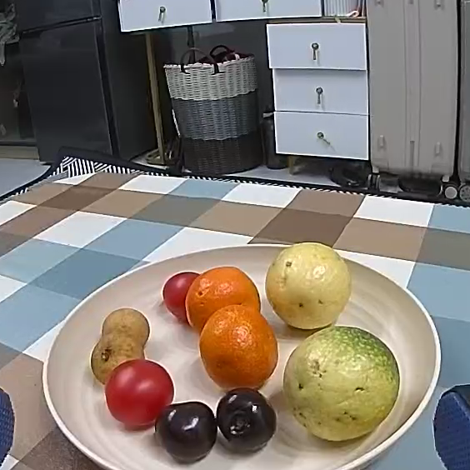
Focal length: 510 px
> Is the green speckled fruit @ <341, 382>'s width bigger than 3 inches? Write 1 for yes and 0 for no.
0
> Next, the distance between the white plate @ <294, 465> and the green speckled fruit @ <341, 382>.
~2 inches
